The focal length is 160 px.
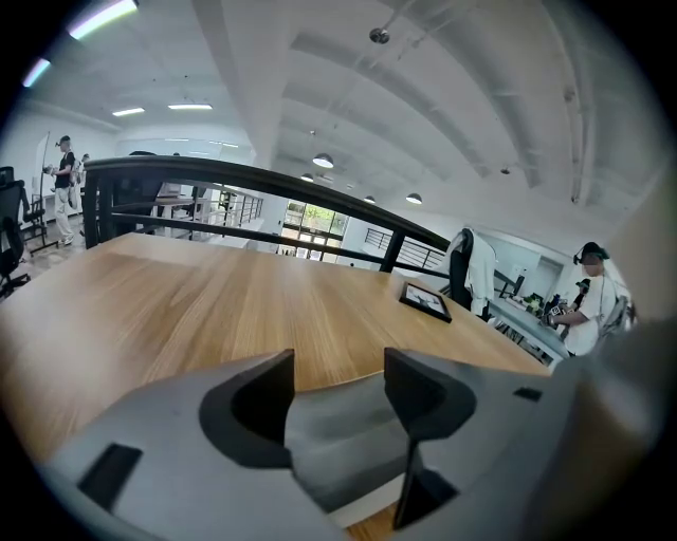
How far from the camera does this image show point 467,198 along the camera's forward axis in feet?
12.062

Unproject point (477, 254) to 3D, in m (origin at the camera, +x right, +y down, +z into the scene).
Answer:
(0.717, -0.087, 0.669)

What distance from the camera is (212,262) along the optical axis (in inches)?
12.05

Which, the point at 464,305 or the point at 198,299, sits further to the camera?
the point at 464,305

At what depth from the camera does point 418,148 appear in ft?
10.866

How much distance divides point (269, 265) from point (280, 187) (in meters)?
0.301

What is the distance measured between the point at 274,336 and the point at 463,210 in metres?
5.591

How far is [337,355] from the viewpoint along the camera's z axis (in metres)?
0.188

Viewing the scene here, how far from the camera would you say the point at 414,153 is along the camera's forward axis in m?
3.581

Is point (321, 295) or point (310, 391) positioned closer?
point (310, 391)

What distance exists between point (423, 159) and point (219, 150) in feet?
18.409

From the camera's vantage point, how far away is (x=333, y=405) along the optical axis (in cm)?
12.6

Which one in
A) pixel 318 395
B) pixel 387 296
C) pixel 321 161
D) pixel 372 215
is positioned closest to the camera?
pixel 318 395

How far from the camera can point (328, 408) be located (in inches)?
4.76

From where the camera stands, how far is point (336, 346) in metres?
0.204

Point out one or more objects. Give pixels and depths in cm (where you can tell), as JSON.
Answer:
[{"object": "case", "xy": [344, 444]}, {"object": "black railing", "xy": [264, 184], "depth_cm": 48.3}]

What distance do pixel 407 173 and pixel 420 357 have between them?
20.046ft

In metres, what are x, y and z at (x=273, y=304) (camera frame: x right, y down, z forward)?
(-0.107, 0.056, 0.249)
